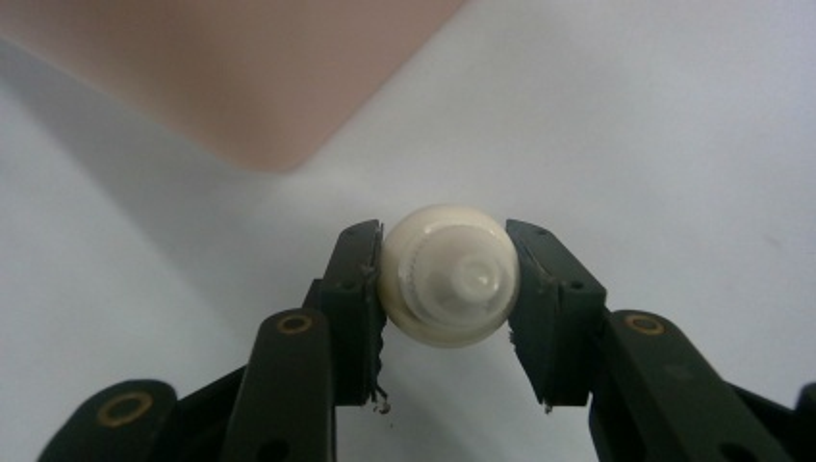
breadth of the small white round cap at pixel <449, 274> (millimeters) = 28
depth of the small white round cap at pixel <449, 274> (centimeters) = 8.1
